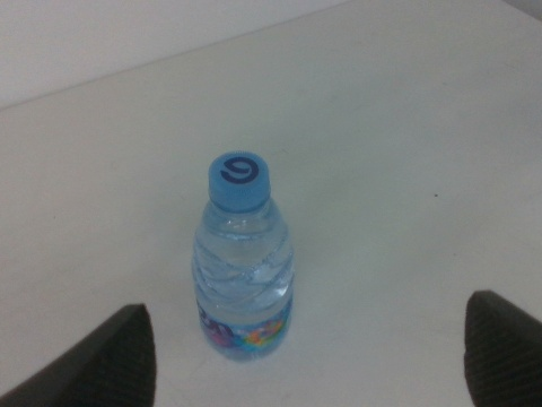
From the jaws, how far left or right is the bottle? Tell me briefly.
Approximately 33mm left.
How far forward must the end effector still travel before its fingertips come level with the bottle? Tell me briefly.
145mm in the pointing direction.
